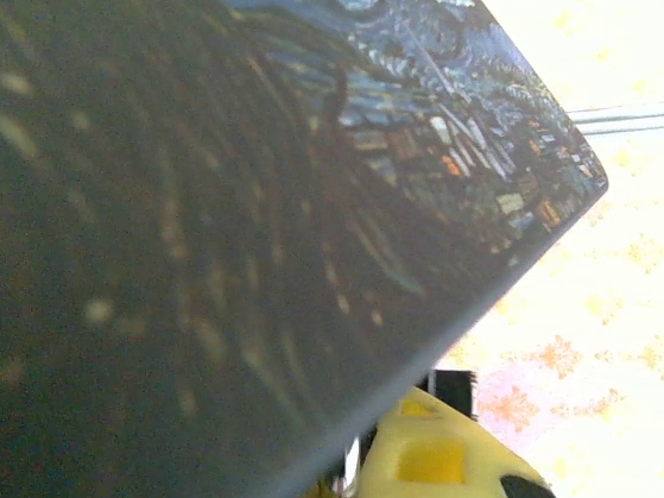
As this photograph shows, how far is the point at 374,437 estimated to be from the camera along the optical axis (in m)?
0.073

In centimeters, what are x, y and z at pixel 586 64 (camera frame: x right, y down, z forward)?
(32.7, -23.7, 59.0)

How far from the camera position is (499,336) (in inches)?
25.98

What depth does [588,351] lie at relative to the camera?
0.626 metres

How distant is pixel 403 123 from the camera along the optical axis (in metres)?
0.080

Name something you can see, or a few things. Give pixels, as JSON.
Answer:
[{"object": "box", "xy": [264, 178]}, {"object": "key", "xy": [348, 468]}]

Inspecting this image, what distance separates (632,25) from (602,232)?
0.895ft

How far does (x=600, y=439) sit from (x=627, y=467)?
1.69 inches

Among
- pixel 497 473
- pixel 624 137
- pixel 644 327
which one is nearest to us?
pixel 497 473

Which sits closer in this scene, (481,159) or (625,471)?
(481,159)

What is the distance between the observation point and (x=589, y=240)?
2.171 ft

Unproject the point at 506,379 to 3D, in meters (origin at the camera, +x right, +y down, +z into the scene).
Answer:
(0.243, 0.182, 0.643)

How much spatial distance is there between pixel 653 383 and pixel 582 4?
1.559ft

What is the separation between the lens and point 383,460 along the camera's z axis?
2.67 inches

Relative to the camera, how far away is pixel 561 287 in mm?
656

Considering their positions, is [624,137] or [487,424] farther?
[624,137]

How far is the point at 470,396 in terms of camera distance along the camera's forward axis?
204mm
